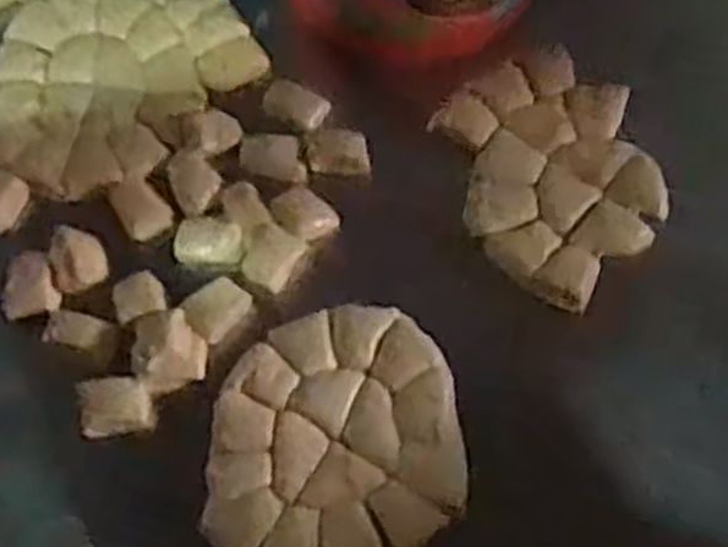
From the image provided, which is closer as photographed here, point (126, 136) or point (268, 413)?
point (268, 413)

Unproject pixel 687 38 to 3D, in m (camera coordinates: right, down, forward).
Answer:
(0.253, -0.184, 0.743)

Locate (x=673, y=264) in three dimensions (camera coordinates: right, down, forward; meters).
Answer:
(0.239, -0.006, 0.743)

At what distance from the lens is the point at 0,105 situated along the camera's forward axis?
69.0cm

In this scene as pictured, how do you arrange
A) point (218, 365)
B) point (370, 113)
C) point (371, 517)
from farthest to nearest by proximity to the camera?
point (370, 113) → point (218, 365) → point (371, 517)

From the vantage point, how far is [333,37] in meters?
0.712

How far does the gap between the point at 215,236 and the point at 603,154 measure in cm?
26.3

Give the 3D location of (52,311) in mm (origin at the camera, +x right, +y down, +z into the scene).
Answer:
(-189, 22, 631)

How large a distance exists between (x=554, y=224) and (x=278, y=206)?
0.180 metres

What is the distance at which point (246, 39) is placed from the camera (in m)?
0.707

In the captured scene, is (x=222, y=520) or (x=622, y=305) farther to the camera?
(x=622, y=305)

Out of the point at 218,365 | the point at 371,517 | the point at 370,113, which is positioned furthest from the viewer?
the point at 370,113

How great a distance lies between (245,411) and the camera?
0.584 m

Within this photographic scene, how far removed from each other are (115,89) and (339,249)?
0.633 ft

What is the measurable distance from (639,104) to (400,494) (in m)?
0.374

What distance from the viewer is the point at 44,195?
25.85 inches

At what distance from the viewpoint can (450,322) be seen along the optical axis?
752 millimetres

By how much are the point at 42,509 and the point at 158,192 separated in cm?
111.7

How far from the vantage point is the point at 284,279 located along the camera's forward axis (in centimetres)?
63.3

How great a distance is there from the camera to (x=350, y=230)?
2.437 feet

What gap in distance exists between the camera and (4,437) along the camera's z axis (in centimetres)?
164.8

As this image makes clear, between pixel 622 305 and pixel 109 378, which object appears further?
pixel 622 305

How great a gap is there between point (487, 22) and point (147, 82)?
0.237 metres
